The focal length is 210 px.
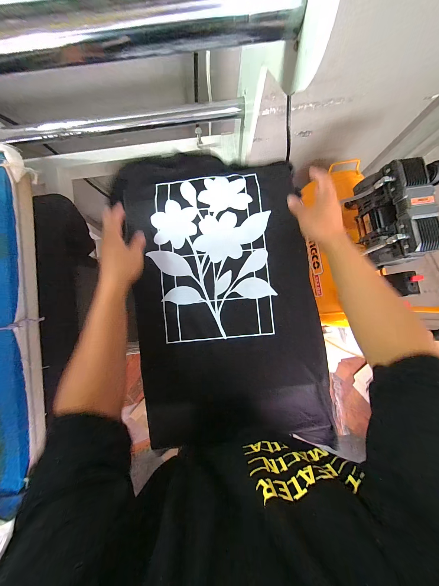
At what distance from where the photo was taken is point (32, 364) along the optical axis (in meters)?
0.35

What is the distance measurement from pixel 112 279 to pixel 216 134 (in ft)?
1.75

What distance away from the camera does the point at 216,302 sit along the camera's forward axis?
0.45m

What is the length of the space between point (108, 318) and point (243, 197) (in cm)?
37.6

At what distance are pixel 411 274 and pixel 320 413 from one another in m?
0.49

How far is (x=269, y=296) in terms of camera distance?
17.84 inches

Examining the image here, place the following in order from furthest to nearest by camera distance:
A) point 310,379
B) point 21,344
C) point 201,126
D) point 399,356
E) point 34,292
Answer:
point 201,126 > point 310,379 > point 34,292 > point 21,344 > point 399,356

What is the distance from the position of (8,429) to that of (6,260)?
27.0 centimetres

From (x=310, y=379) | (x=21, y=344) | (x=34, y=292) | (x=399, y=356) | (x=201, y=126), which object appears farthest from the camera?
(x=201, y=126)

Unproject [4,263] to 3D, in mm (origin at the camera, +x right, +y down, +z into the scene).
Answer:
(-360, -50, 348)

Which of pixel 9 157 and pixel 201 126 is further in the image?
pixel 201 126

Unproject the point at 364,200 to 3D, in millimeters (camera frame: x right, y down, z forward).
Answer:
(469, -299, 670)

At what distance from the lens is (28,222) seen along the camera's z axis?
0.38 meters

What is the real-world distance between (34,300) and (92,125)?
0.38m

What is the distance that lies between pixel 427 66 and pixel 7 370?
130.0 centimetres

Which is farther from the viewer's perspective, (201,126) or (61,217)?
(201,126)

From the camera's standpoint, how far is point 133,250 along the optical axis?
15.68 inches

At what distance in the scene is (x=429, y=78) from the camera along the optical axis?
0.65 meters

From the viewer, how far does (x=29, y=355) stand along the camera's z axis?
35.3 cm

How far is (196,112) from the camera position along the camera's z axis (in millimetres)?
446

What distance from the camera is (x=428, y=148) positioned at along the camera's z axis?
769mm

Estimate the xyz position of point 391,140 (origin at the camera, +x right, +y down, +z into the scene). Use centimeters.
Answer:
(69.3, -61.4, 83.7)

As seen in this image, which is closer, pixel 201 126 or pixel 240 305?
pixel 240 305
